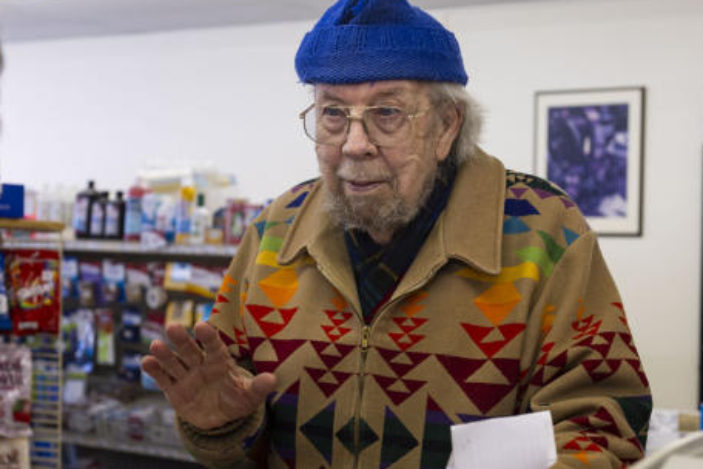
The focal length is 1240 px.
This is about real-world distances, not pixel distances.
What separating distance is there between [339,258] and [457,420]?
1.25 feet

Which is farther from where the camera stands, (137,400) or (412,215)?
(137,400)

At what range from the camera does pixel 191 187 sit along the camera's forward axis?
613cm

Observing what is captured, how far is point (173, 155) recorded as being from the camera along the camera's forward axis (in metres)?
8.11

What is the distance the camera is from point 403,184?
2.31 m

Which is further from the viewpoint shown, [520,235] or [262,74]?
[262,74]

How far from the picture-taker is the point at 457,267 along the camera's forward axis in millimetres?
2213

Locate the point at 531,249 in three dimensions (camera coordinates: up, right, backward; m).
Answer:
(-0.03, 0.32, -2.21)

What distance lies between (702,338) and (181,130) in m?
3.59

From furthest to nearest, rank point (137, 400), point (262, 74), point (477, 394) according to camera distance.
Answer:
point (262, 74) > point (137, 400) > point (477, 394)

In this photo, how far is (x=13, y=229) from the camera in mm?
3665

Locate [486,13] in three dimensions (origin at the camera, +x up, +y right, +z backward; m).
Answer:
(1.22, 0.74, -6.97)

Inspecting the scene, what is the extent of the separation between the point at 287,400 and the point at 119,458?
4.45 meters

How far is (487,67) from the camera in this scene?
6990 millimetres

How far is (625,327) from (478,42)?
499 cm

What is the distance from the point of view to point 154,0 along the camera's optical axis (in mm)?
7076

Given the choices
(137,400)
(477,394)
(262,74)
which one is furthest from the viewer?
(262,74)

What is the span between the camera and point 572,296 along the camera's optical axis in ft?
7.04

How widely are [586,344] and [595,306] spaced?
0.29 ft

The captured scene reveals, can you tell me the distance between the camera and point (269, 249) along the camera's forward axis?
2.41m

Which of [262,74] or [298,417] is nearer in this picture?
[298,417]

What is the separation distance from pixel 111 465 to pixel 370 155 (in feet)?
15.1

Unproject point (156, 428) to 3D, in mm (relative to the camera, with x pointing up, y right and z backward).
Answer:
(-935, -943, -5939)
